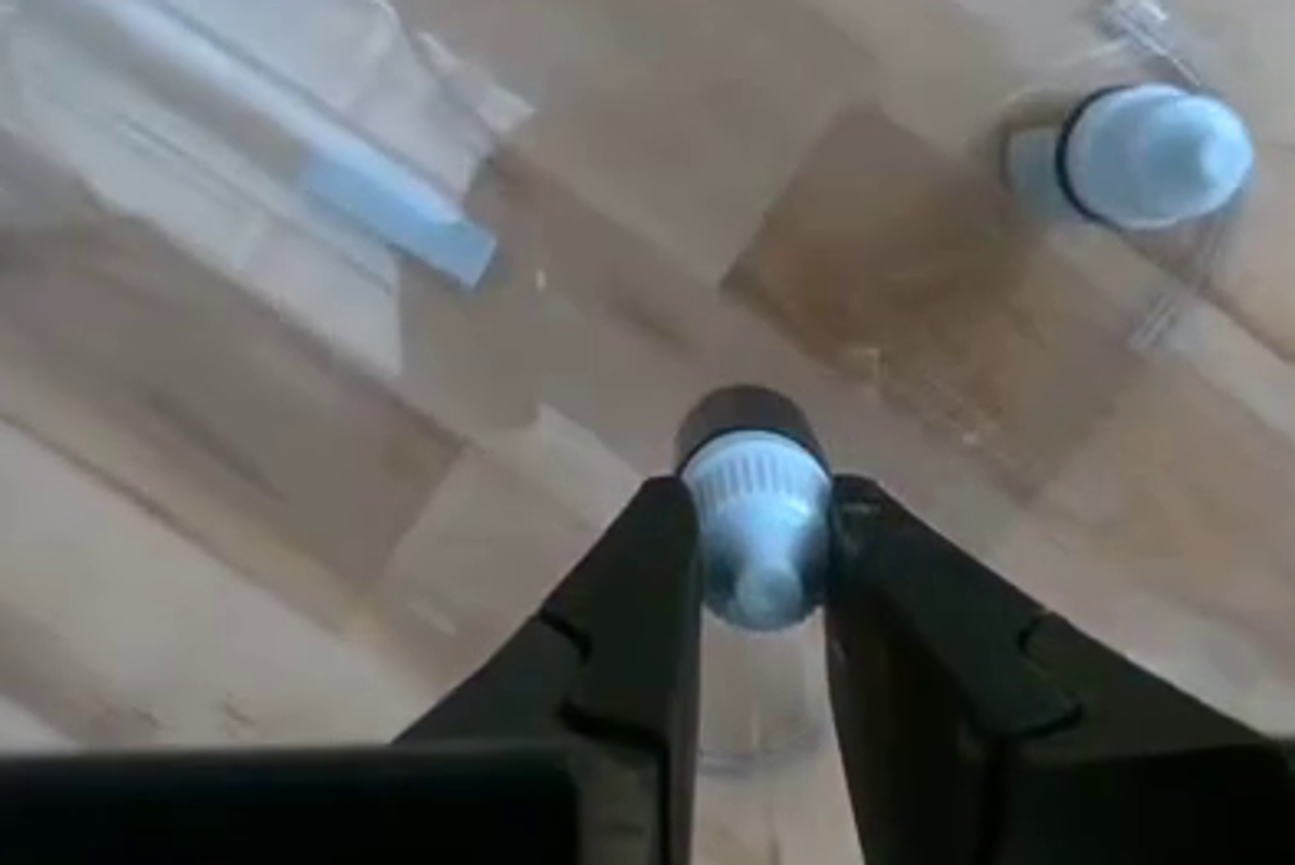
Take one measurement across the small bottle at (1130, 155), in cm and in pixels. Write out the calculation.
True size ≈ 1.8 cm
Edge pixels: (1130, 87), (1130, 228)
Size in pixels = 228 - 87 = 141 px
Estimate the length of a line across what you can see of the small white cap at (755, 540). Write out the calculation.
True size ≈ 2.0 cm
Edge pixels: (755, 432), (755, 629)
Size in pixels = 629 - 432 = 197 px
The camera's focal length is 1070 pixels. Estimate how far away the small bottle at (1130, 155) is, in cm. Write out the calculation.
Depth = focal length · true size / size in pixels = 1070 · 1.8 / 141 = 13.7 cm
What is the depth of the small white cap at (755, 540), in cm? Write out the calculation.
Depth = focal length · true size / size in pixels = 1070 · 2.0 / 197 = 10.9 cm
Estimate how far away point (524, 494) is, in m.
0.18
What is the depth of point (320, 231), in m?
0.17
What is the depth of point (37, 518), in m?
0.18
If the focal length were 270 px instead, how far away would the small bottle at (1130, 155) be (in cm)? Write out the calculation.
Depth = focal length · true size / size in pixels = 270 · 1.8 / 141 = 3.4 cm
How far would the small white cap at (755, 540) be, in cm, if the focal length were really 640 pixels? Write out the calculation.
Depth = focal length · true size / size in pixels = 640 · 2.0 / 197 = 6.5 cm
